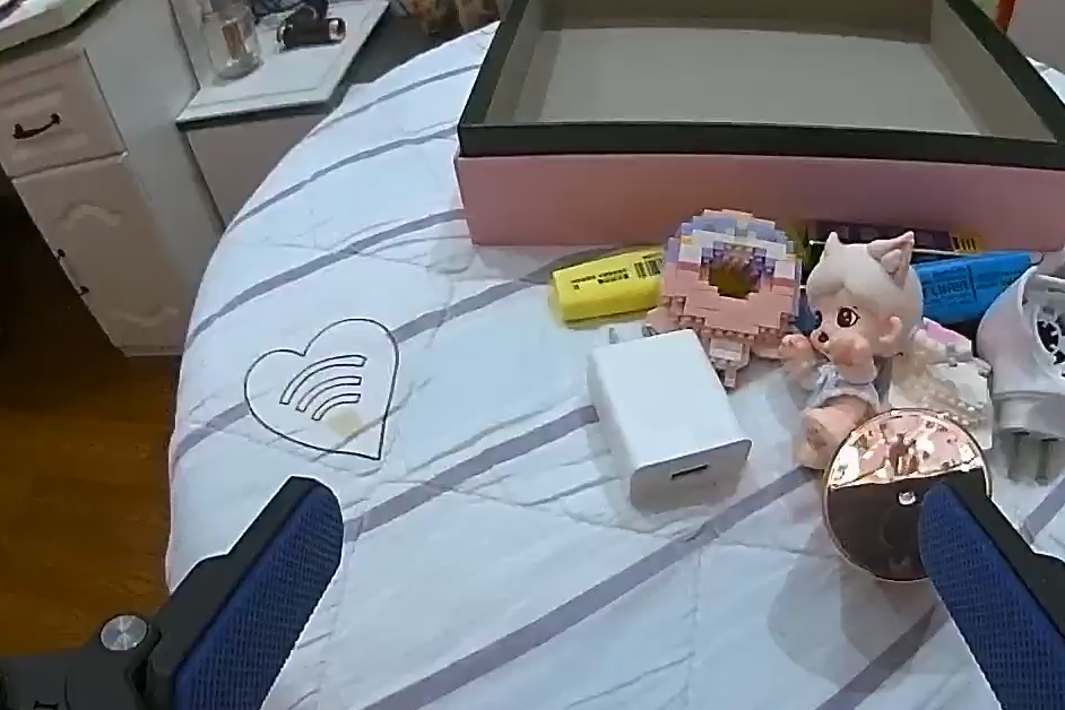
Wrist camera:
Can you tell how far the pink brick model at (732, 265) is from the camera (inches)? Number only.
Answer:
10.2
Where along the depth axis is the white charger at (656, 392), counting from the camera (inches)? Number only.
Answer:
8.8
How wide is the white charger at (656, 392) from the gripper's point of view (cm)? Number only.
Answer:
4.1
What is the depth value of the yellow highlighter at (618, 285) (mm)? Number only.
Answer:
270
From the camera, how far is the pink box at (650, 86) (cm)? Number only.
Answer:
39.5
